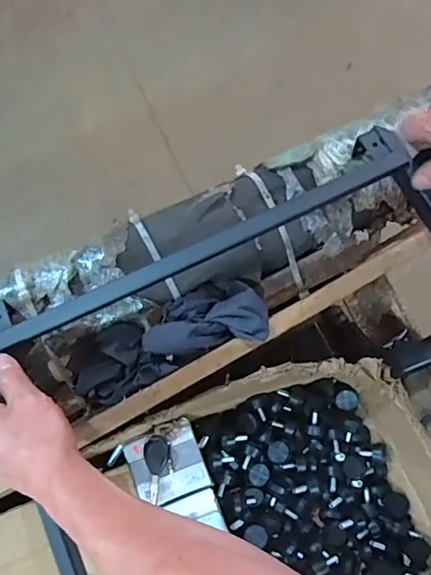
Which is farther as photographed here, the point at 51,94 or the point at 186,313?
the point at 51,94

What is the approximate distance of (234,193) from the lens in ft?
1.938

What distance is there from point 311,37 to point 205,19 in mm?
385

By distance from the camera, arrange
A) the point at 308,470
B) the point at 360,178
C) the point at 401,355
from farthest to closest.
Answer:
the point at 401,355 → the point at 308,470 → the point at 360,178

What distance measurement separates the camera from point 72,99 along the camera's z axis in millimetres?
1837

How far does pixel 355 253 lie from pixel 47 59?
166.4 centimetres

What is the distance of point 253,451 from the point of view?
0.597 m

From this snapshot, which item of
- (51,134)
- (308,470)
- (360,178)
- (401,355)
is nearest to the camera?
(360,178)

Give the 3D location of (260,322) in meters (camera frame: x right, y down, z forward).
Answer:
(0.046, 0.038, 0.521)

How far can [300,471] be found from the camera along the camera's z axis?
2.002ft

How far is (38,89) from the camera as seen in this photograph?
184.4 centimetres

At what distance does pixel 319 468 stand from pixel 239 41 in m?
1.689

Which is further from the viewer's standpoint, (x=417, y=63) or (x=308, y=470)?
(x=417, y=63)

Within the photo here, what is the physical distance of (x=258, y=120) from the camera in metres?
1.930

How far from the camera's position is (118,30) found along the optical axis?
73.89 inches

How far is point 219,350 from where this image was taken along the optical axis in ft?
1.761

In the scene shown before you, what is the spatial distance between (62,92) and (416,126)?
5.334ft

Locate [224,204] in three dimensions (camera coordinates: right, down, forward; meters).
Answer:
(0.009, -0.091, 0.578)

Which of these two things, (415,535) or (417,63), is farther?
(417,63)

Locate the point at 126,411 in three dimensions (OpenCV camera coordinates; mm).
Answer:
(-94, 131, 513)

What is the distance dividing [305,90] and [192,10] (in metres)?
0.485

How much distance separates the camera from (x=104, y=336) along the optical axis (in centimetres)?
54.6

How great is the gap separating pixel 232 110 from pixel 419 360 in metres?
1.439
